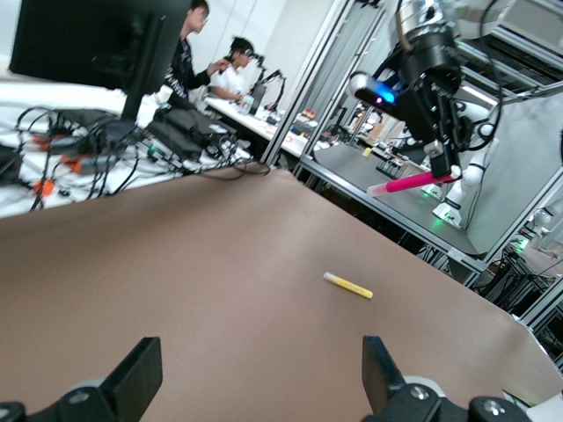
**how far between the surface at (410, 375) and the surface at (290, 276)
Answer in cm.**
28.8 cm

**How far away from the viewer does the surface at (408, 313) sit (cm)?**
82.0 cm

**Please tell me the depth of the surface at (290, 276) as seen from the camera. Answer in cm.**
71.4 cm

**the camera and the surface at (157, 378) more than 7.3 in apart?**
no

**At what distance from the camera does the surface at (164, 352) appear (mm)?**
423 mm

